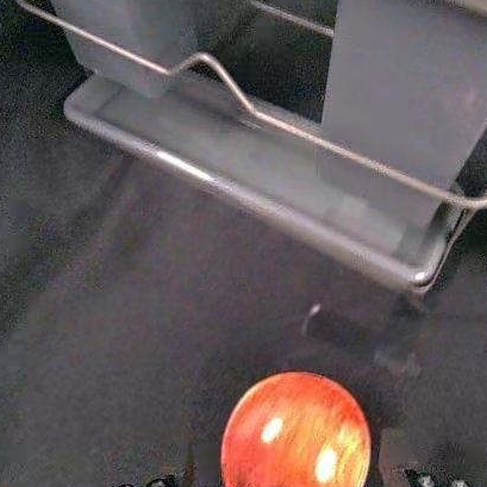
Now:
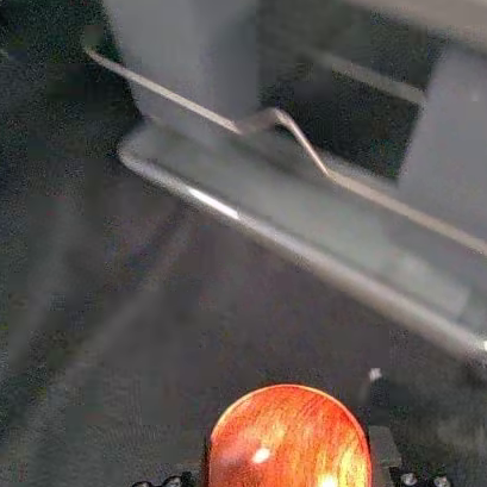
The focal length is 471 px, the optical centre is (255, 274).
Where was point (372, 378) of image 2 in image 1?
[313, 313]
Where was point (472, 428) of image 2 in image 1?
[405, 353]
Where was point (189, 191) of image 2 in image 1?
[133, 142]
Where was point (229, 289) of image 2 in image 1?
[175, 237]
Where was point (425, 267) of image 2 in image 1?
[362, 206]
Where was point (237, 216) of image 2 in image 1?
[181, 165]
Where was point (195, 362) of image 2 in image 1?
[144, 307]
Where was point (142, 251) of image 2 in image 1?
[89, 204]
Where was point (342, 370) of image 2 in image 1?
[284, 307]
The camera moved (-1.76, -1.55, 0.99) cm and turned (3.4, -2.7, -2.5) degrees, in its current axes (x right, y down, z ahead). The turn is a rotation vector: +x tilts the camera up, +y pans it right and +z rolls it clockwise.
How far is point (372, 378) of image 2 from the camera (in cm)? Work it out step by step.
Same point in image 1: (313, 313)
Lens distortion: small
Without the rotation = (313, 313) rotated by (-3.4, 2.7, 2.5) degrees = (334, 345)
Shift in x = 334 - 372 = -38 px
Pixels from centre = 334 - 255 = 79 px
Depth = (focal length · move right - pixels from centre · move ahead) / shift = (471 · (-1.76) - 79 · 0.99) / (-38) = (-828.96 - 78.21) / (-38) = -907.17 / (-38) = 23.9 cm
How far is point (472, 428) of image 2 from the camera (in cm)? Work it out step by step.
Same point in image 1: (405, 353)
Lens distortion: small
Without the rotation = (405, 353) rotated by (-3.4, 2.7, 2.5) degrees = (428, 391)
Shift in x = 428 - 472 = -44 px
Pixels from centre = 428 - 255 = 173 px
Depth = (focal length · move right - pixels from centre · move ahead) / shift = (471 · (-1.76) - 173 · 0.99) / (-44) = (-828.96 - 171.27) / (-44) = -1000.23 / (-44) = 22.7 cm
